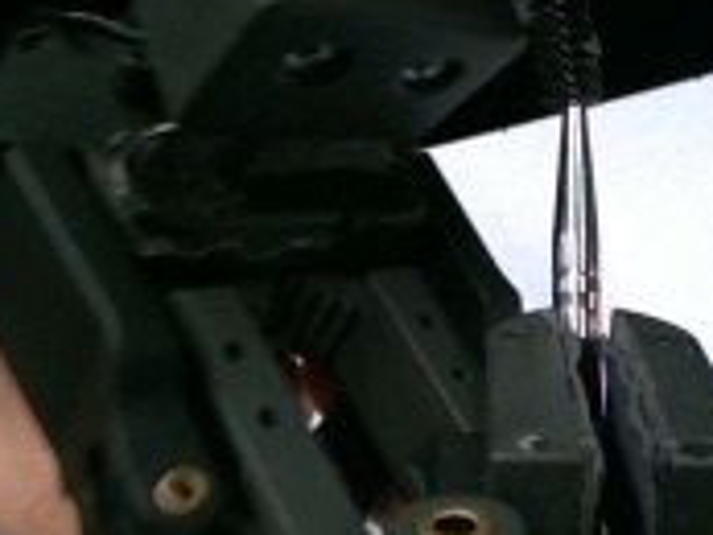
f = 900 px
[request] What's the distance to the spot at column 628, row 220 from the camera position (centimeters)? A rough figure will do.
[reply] 41
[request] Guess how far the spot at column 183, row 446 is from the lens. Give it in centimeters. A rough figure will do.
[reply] 11
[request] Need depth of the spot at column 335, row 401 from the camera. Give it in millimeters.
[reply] 156
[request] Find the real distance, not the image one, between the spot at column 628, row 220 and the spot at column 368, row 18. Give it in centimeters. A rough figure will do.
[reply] 31
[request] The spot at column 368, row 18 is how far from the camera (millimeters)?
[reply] 126
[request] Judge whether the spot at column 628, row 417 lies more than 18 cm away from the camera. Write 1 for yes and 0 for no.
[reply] 0
